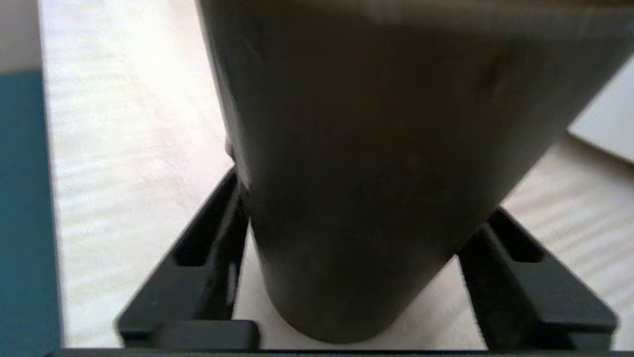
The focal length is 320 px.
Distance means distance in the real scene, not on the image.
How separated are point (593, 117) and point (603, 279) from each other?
0.343 feet

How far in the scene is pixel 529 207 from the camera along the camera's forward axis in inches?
7.10

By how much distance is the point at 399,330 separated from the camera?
0.129 metres

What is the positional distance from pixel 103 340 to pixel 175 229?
53 mm

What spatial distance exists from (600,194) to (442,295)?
132mm

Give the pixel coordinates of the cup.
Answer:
(371, 174)

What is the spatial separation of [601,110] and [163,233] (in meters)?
0.257

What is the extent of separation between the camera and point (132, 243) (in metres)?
0.151

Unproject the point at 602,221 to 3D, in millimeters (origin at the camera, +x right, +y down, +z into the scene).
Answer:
(156, 21, 175)

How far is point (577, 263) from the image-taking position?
0.155 m

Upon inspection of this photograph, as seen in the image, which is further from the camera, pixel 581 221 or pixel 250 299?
pixel 581 221

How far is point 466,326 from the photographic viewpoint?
131 mm

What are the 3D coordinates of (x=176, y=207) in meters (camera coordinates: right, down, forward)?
(-0.074, 0.012, 0.168)

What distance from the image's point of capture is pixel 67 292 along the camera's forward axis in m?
0.131

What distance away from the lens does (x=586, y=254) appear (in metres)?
0.159

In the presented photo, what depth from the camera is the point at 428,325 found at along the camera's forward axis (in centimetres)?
13.1
